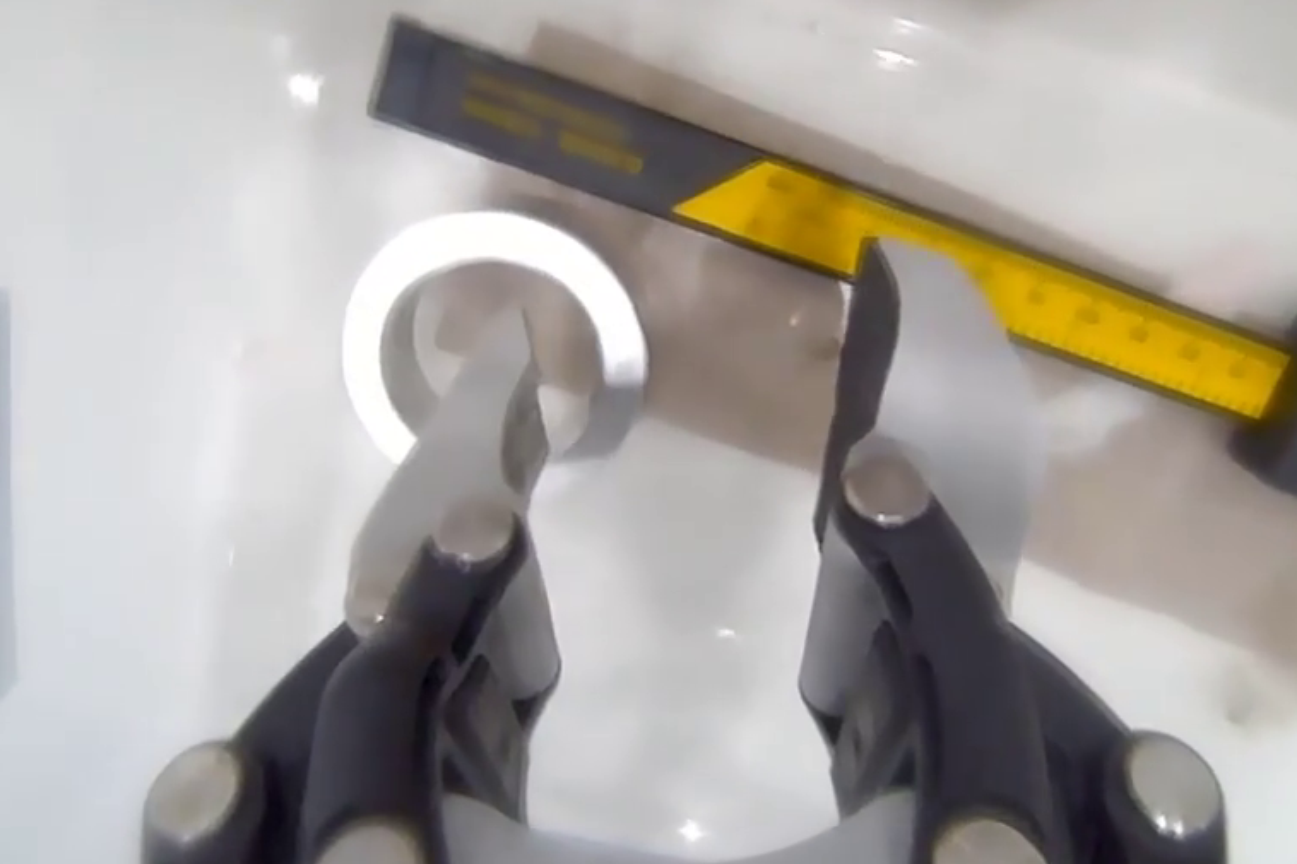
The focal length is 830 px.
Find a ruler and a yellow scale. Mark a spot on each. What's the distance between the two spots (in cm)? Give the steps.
Ruler: pixel (444, 88), depth: about 12.8 cm
Yellow scale: pixel (779, 207), depth: about 13.3 cm
Difference across the image: about 5.6 cm
Depth difference = 13.3 - 12.8 = 0.5 cm
Straight-line distance = sqrt(difference across the image^2 + depth difference^2) = sqrt(5.6^2 + 0.5^2) = 5.6 cm
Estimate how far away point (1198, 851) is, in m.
0.06
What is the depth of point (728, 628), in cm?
16.5
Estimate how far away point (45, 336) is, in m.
0.15
